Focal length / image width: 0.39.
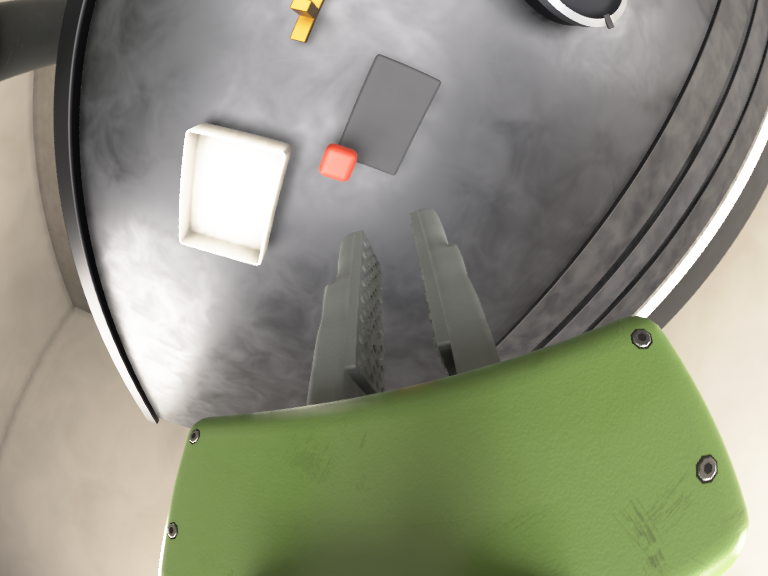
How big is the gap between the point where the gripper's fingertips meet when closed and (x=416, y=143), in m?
0.158

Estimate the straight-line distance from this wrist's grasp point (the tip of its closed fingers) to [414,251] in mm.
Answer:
200

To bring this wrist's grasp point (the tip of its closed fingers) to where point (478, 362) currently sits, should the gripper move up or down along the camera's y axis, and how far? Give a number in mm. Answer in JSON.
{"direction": "down", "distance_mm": 46}

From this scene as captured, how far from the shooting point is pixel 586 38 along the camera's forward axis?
0.174 metres

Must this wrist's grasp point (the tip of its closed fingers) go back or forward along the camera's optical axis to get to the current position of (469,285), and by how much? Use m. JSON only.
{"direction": "back", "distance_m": 0.064}

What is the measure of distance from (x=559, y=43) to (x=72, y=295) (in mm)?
2758

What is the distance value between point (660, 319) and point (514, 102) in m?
0.628

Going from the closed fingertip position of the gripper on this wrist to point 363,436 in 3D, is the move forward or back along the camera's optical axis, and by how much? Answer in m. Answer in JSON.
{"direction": "back", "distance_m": 0.098}

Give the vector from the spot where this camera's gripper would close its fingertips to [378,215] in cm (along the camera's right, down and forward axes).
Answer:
(-1.0, -4.5, 16.5)

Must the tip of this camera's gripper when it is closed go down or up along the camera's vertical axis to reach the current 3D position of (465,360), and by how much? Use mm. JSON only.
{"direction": "down", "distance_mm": 46}

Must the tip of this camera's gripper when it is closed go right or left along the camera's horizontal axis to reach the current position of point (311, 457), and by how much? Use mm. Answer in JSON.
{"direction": "left", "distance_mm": 17}

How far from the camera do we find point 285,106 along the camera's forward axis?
0.225 metres

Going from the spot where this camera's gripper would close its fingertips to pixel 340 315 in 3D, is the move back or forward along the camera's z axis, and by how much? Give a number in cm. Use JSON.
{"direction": "back", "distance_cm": 5.4}

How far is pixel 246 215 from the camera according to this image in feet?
0.953

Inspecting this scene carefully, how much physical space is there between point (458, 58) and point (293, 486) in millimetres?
295

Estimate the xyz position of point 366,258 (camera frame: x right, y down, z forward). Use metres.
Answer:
(-0.007, -0.012, 0.118)

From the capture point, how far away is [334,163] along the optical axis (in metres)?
0.231

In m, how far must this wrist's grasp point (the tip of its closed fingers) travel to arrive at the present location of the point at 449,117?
0.170

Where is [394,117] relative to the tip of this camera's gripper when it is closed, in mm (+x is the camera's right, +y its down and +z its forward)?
(5, -116, 87)

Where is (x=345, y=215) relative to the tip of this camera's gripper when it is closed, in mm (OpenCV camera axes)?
(-44, -45, 162)
